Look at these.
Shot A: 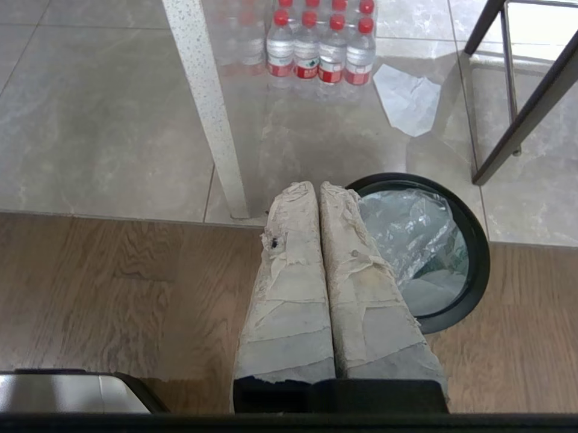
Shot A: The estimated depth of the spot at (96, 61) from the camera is 1077 mm.
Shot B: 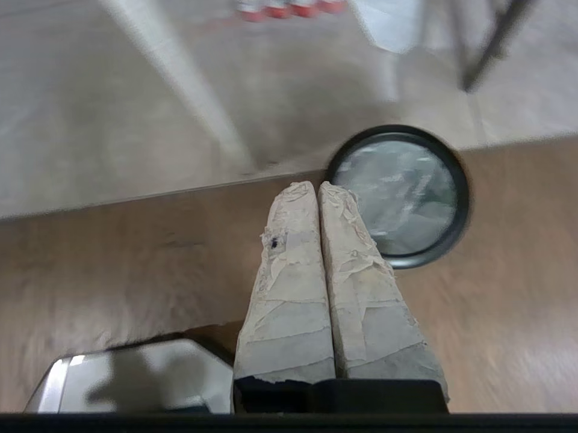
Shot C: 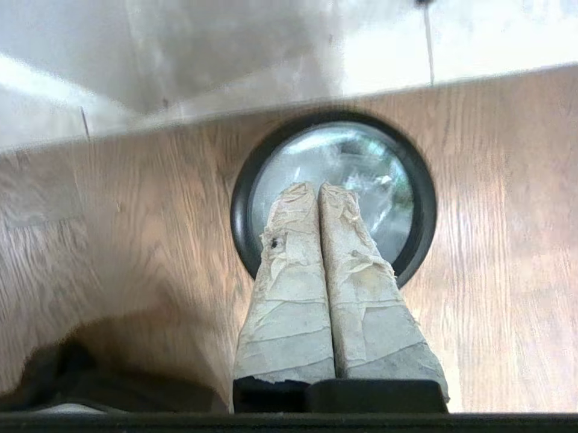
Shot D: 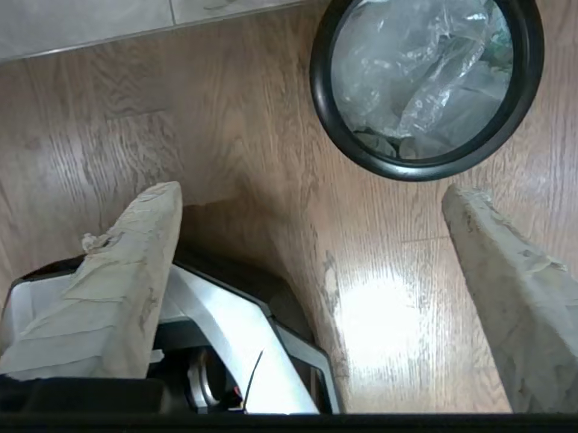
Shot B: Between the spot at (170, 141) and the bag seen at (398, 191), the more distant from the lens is the spot at (170, 141).
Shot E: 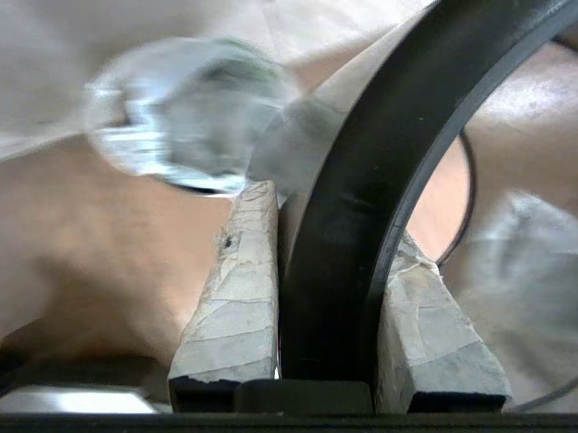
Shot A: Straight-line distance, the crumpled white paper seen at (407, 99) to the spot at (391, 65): 135 mm.
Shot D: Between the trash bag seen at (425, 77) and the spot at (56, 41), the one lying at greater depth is the spot at (56, 41).
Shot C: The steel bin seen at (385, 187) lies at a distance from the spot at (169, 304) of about 488 mm.
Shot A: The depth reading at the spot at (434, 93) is 1034 mm.
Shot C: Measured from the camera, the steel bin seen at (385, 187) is 402 mm away.
